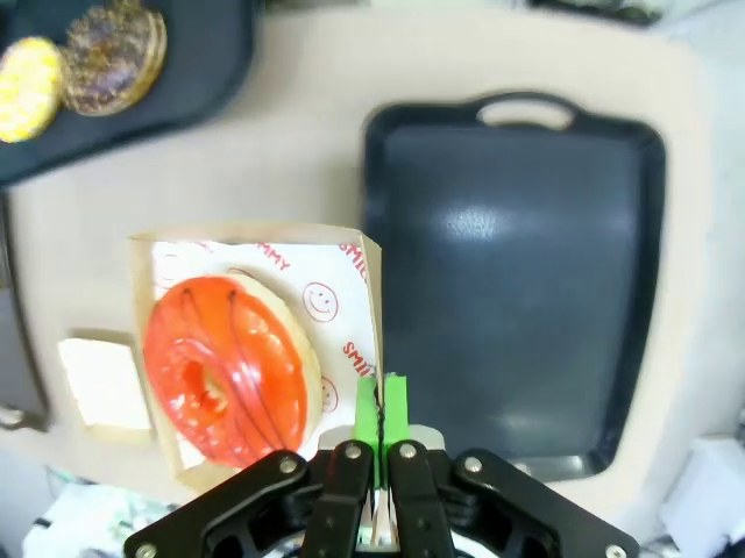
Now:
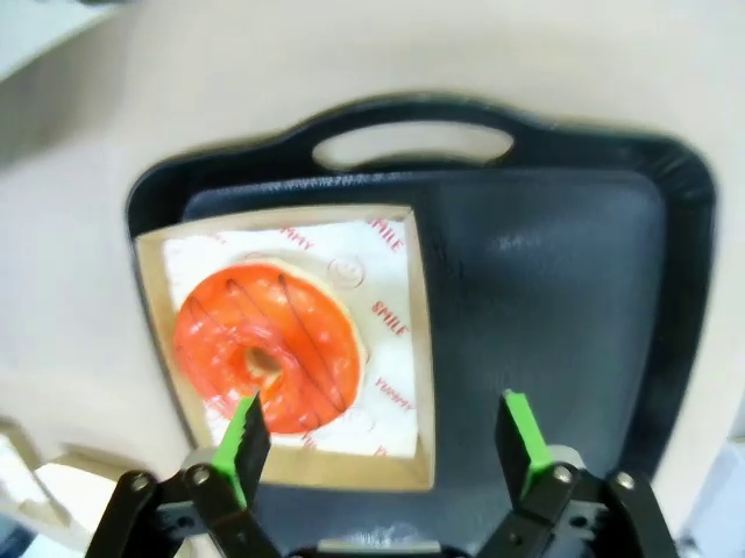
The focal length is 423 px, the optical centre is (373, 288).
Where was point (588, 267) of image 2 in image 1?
[601, 187]
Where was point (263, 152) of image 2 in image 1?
[452, 107]
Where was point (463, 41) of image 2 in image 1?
[543, 69]
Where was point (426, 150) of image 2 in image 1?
[526, 120]
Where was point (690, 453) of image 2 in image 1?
[671, 324]
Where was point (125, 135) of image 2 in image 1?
[342, 87]
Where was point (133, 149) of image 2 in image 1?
[347, 97]
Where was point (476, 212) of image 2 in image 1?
[547, 153]
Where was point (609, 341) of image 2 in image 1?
[614, 230]
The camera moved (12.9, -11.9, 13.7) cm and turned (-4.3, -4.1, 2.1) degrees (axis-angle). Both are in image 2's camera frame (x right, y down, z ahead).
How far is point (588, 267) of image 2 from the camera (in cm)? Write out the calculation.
Match in image 1: (601, 187)
Lens distortion: too large to triangulate
Depth ≈ 18.8 cm
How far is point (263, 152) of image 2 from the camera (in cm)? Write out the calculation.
Match in image 1: (452, 107)
Lens distortion: too large to triangulate
Depth ≈ 17.1 cm
